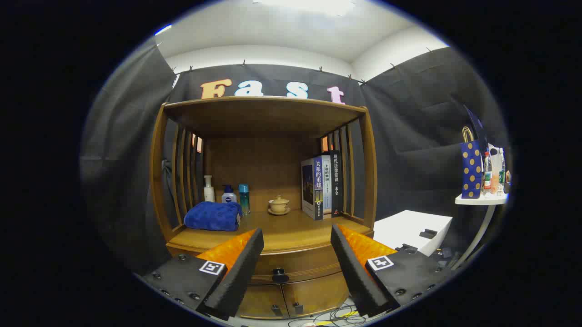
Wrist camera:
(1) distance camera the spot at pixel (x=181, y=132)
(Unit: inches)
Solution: Maybe 14.3 in.
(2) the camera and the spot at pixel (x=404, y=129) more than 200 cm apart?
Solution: No
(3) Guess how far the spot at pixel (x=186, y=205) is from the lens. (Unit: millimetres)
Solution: It's roughly 371 mm from the lens.
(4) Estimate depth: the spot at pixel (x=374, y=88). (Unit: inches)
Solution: That's 49.4 in.
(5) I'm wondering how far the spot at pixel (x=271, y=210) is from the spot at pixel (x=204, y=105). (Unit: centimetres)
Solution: Around 47.8 cm, point to point.
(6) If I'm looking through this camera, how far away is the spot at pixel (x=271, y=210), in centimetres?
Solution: 56.3 cm or so.
